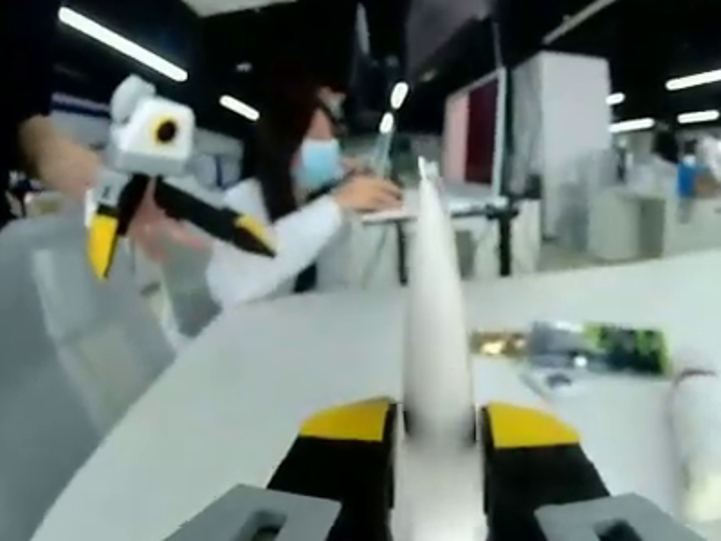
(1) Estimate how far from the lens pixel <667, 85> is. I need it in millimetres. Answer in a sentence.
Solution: Looking through the camera, pixel <667, 85> is about 3294 mm away.
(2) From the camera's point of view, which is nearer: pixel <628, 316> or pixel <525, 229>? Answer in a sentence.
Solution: From the camera's viewpoint, the closer of pixel <628, 316> and pixel <525, 229> is pixel <628, 316>.
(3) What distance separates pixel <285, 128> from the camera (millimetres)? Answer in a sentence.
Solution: Seen from the camera, pixel <285, 128> lies at a depth of 759 mm.
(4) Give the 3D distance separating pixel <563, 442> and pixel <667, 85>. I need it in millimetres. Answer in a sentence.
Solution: distance from pixel <563, 442> to pixel <667, 85> is roughly 5533 mm
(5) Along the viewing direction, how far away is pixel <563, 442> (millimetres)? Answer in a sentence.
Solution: Along the camera's viewing axis, pixel <563, 442> is 78 mm out.
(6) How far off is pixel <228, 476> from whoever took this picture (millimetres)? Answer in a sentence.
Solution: The depth of pixel <228, 476> is 224 mm.
